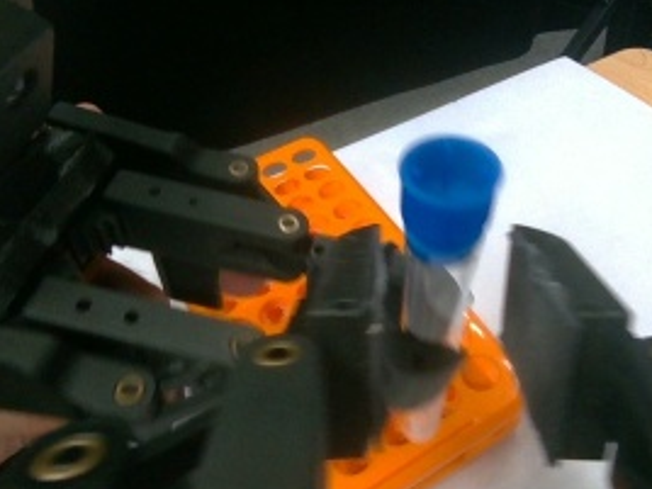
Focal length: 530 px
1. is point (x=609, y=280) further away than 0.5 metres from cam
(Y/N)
N
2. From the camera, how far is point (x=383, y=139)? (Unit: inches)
17.7 inches
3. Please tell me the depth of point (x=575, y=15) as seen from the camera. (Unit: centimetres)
132.6 centimetres
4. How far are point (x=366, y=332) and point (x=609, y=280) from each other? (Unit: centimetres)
28.5 centimetres
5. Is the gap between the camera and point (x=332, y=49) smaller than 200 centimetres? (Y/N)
Y
